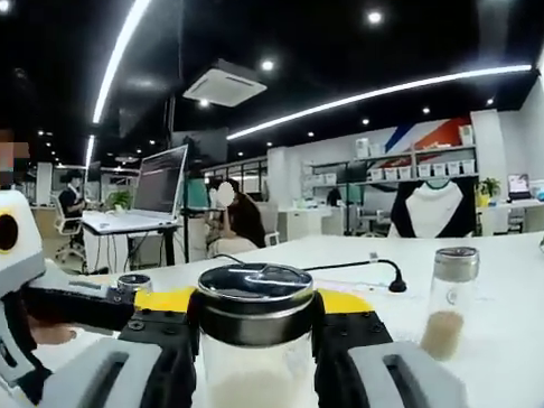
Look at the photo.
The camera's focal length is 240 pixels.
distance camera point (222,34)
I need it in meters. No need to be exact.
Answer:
2.27 meters
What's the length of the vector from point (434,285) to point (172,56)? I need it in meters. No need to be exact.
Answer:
0.77 meters
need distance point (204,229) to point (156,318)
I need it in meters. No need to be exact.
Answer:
2.31 meters
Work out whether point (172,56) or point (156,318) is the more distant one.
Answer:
point (172,56)
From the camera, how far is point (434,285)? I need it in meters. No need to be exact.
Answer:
0.20 meters
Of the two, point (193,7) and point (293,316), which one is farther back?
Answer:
point (193,7)
